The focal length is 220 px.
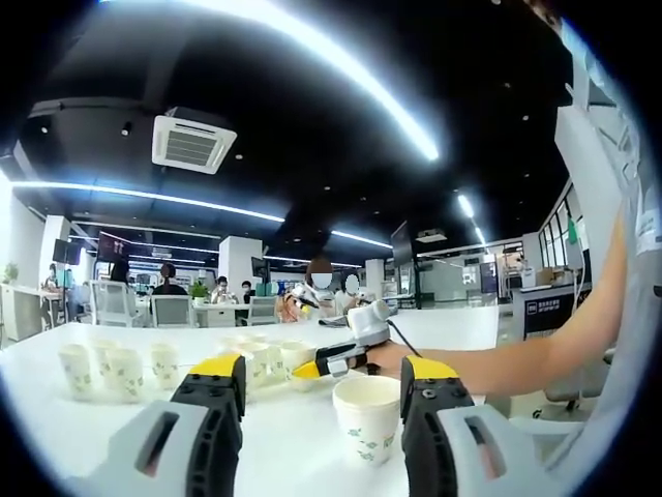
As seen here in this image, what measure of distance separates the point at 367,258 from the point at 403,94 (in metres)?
4.668

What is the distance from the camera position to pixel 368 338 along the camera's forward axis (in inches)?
13.48

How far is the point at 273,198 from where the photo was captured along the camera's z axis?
12.061 ft

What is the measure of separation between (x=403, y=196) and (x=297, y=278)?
3839 mm

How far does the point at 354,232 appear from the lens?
5.588 m

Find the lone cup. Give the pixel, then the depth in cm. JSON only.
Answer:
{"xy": [368, 413], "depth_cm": 14.9}

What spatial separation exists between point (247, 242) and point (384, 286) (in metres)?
3.963

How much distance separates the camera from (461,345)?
21.60 inches

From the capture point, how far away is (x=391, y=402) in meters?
0.151

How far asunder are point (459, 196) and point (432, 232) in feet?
6.133

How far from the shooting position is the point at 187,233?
477.2 centimetres

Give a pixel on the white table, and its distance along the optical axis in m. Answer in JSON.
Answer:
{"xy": [279, 435], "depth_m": 0.211}

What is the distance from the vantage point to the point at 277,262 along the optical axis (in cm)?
634.6

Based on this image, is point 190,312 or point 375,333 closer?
point 375,333

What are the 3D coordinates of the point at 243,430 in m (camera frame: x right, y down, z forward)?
(-0.115, 0.228, 0.211)

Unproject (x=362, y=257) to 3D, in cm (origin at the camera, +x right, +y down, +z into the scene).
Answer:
(92.6, -7.9, 599.2)

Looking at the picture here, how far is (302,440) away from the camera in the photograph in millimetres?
203

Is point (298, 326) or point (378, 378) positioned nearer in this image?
point (378, 378)

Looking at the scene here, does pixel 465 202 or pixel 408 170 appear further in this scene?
pixel 465 202
